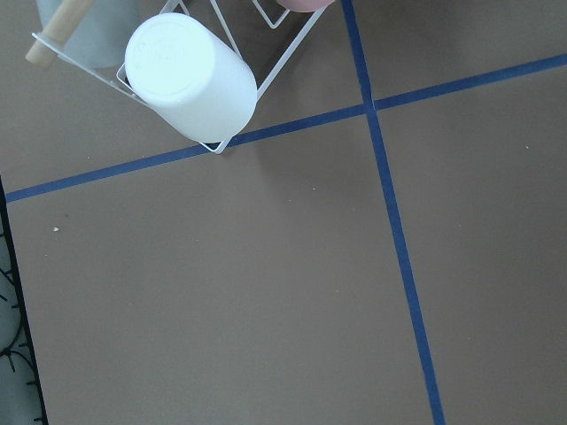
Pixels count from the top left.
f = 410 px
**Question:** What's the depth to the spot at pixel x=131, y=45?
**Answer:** 25.0 centimetres

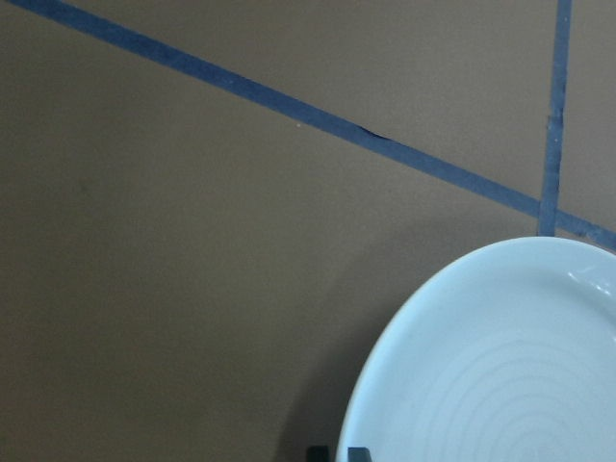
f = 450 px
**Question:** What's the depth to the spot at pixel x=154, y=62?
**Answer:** 18.5 centimetres

